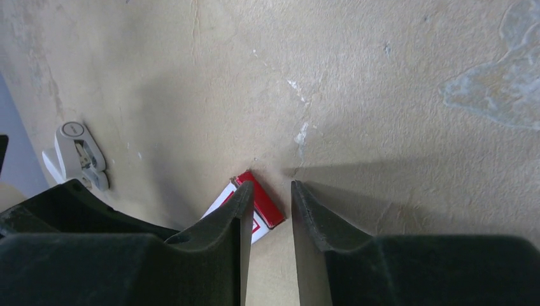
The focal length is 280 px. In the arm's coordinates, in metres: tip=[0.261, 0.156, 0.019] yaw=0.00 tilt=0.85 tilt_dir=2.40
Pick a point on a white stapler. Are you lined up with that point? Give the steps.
White stapler: pixel (74, 160)
Where the gripper would land if it went straight down: (283, 179)
Error right in the image ≈ -0.271 m
Error up in the image ≈ -0.047 m (measured in the arm's xy plane; from this camera angle, the point appears above the landing spot)
Image right, in the arm's axes = (cos(yaw), sin(yaw)) = (cos(0.00), sin(0.00)) = (1.000, 0.000)
Image up, in the arm's axes = (-sin(yaw), cos(yaw)) = (0.000, 1.000)
Move = error right * image right + error up * image up = -0.271 * (1.000, 0.000) + (-0.047) * (0.000, 1.000) = (-0.271, -0.047) m
Goal = tip + move = (0.261, 0.156) + (-0.271, -0.047) = (-0.010, 0.109) m
Length of the move = sqrt((-0.271)^2 + (-0.047)^2) = 0.275 m
Lined up (within 0.02 m)? 0.275 >= 0.02, so no
